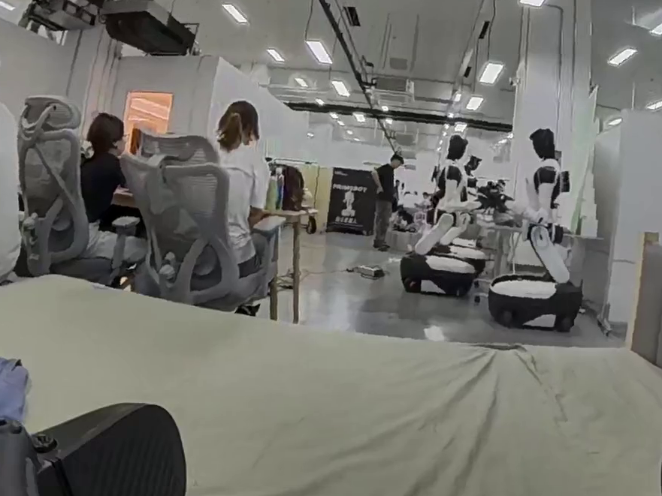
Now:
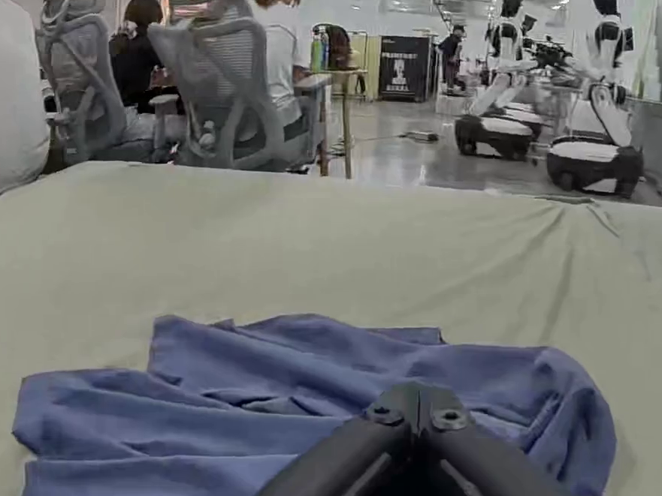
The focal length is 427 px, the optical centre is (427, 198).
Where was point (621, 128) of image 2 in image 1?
[559, 265]
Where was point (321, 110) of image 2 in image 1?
[275, 250]
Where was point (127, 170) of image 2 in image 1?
[90, 292]
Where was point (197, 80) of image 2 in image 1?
[161, 211]
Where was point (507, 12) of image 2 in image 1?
[453, 154]
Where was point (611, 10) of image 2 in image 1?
[549, 154]
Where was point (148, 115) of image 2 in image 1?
[110, 234]
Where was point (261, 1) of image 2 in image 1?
[225, 143]
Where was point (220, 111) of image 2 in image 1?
[181, 244]
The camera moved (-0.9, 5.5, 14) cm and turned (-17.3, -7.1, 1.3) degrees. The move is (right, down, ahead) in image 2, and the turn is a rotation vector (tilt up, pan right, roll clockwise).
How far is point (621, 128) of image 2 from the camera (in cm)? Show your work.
Same point in image 1: (559, 265)
Lens distortion: too large to triangulate
Depth by eye ≈ 292.1 cm
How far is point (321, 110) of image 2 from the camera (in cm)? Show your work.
Same point in image 1: (275, 250)
Lens distortion: too large to triangulate
Depth by eye ≈ 183.6 cm
